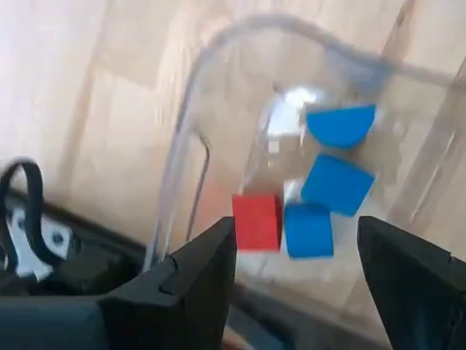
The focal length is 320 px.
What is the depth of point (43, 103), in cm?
24.0
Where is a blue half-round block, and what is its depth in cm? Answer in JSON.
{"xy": [338, 126], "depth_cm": 17.8}
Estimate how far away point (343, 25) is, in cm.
19.9
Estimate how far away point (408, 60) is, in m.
0.197
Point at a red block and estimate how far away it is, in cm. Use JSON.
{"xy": [256, 209], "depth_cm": 20.2}
